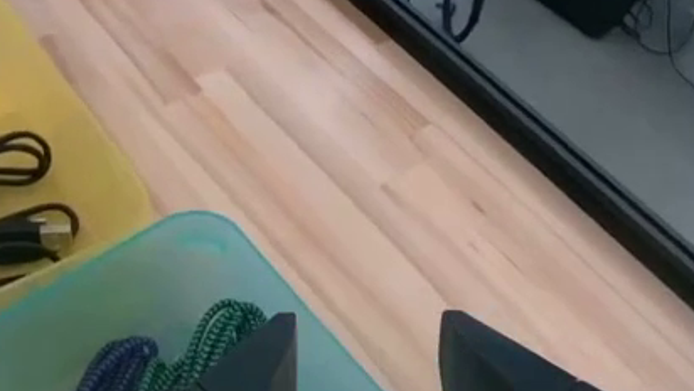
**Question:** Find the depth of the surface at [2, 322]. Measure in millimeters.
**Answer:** 162 mm

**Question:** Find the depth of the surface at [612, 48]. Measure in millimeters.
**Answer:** 2270 mm

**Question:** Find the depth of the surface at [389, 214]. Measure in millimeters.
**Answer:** 314 mm

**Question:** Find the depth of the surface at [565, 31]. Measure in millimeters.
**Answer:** 2259 mm

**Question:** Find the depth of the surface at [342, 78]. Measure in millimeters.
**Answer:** 377 mm

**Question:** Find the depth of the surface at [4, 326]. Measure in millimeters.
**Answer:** 163 mm

